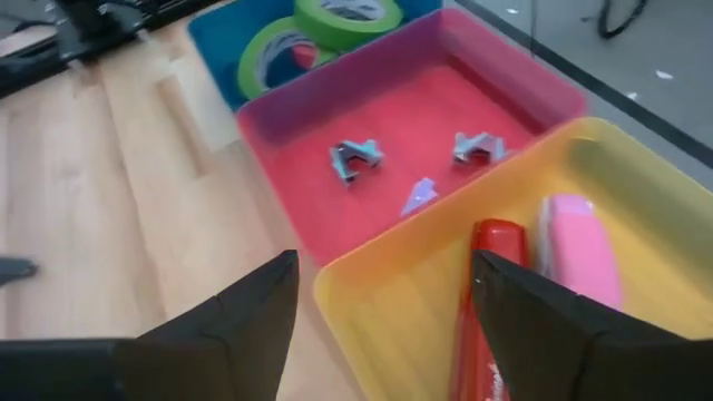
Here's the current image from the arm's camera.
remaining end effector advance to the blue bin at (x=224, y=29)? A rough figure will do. 40 cm
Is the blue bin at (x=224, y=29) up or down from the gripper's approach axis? Up
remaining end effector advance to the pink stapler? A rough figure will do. 10 cm
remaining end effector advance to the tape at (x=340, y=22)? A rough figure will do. 32 cm
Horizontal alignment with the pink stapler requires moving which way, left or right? Right
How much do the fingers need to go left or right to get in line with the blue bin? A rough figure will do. Left 17 cm
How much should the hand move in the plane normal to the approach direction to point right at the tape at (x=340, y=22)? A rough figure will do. Left 3 cm, up 10 cm
